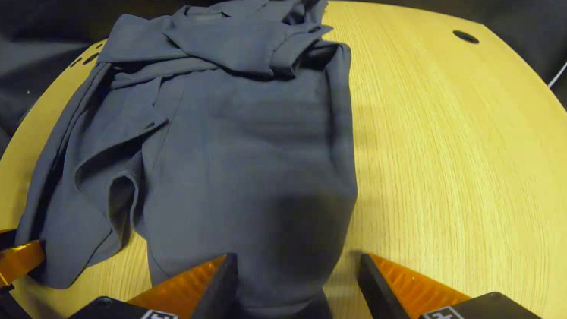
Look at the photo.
Seen from the camera, point (461,76) lies at a depth of 24.5cm.
The depth of point (327,217) is 16.0cm.
Between point (169,119) and point (132,44), the greater distance from the camera belongs to point (132,44).
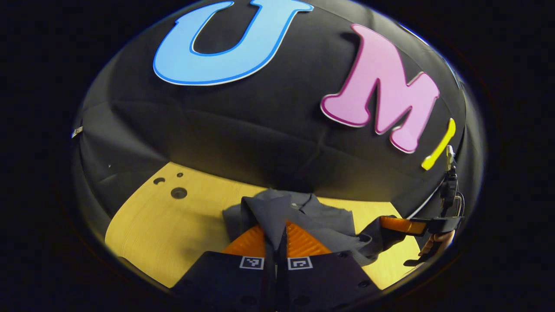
Seen from the camera, point (190,141) lies at a depth of 32.1cm.
The depth of point (244,66) is 19.5cm.
Between point (213,156) and point (227,232), the greater distance from the camera belongs to point (213,156).
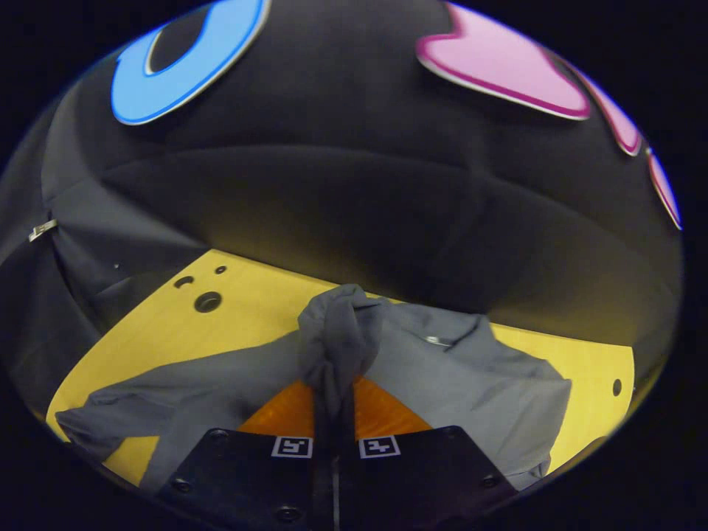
Seen from the camera, point (287,152) lies at a depth of 19.5cm.
The depth of point (343,121) is 15.6cm.
Between point (372,374) and point (338,272), the greater distance from the camera belongs to point (338,272).
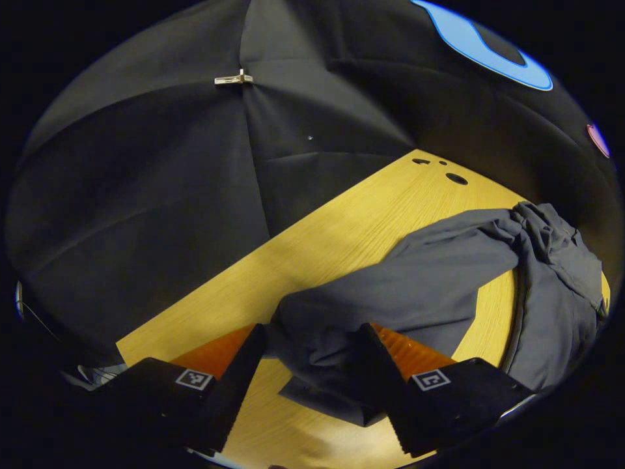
Seen from the camera, point (167,304) lies at a depth of 53.0cm.
The depth of point (359,232) is 25.9cm.
Between point (347,200) and point (309,235), the greater distance from the camera belongs to point (347,200).
